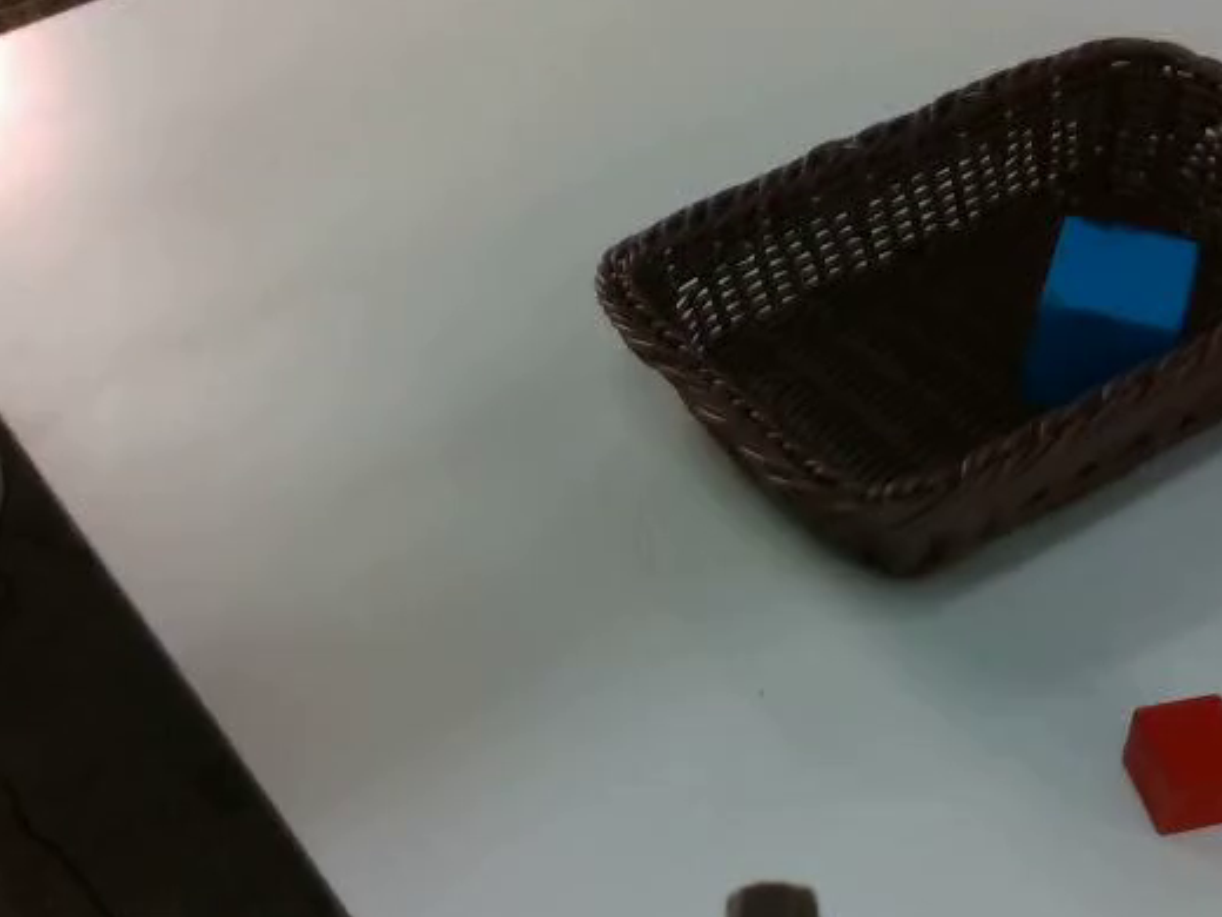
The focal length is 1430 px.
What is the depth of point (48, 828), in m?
1.37
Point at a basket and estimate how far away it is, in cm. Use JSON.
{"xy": [732, 415], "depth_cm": 49.4}
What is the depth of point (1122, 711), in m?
0.48
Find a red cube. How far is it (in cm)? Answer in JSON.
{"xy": [1190, 760], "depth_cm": 43.2}
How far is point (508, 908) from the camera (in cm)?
44.1
